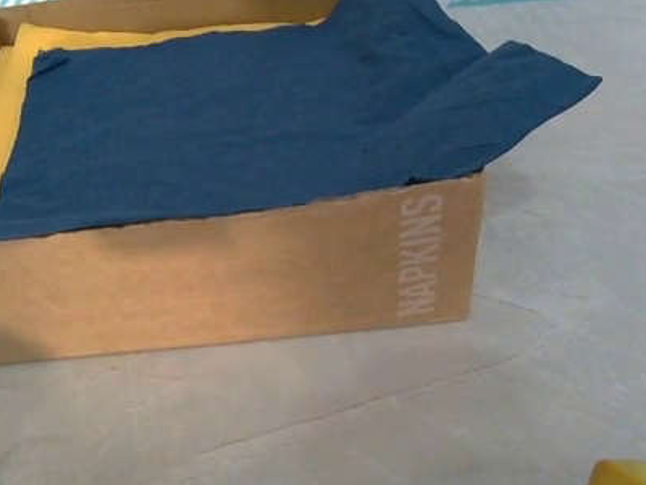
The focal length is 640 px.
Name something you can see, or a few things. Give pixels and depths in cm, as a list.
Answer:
- counter [396, 453]: 17.7 cm
- cardboard box marked NAPKINS [155, 275]: 18.5 cm

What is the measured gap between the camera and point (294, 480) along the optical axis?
0.564 ft

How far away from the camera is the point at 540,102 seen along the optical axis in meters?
0.18

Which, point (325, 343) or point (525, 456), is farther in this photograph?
point (325, 343)

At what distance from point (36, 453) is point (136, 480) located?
35 mm

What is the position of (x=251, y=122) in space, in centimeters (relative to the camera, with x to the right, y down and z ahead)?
(-3.1, -5.1, 26.8)

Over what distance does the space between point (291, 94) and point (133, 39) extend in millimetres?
111

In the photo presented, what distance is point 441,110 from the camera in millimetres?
210

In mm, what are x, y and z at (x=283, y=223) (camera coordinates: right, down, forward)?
(-11, -5, 178)

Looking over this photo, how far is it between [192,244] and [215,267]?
0.01 m

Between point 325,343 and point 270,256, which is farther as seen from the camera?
point 325,343

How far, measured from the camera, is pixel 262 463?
17.6cm

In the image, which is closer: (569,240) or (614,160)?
(569,240)

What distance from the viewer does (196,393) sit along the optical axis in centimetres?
19.6

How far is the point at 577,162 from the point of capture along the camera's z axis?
0.29 metres

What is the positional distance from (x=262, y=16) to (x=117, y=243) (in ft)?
0.69

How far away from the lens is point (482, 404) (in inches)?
7.46

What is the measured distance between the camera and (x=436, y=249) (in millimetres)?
194
